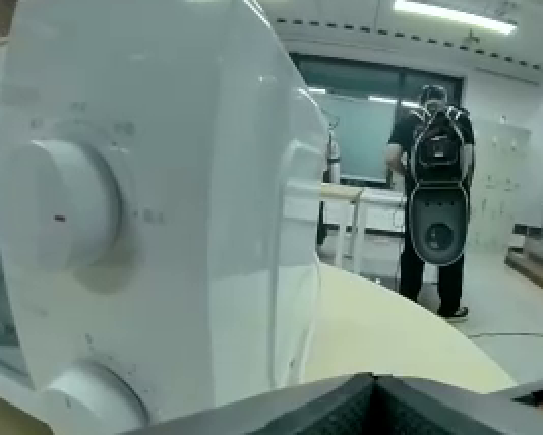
Q1. Need to know if point [163, 255] is further from the camera than point [487, 307]. Reply YES or NO.
A1. NO.

Q2. Which is at a greater distance from the camera, point [491, 218] or point [182, 177]? Answer in a sentence.
A2. Point [491, 218] is further away.

Q3. Find the depth of point [338, 53]. (in feet) Answer in a sentence.
A3. Point [338, 53] sits about 14 feet away.

Q4. Checking: how far is point [375, 33] from my camera right now in feet? Tell me briefly.
A4. 13 feet.

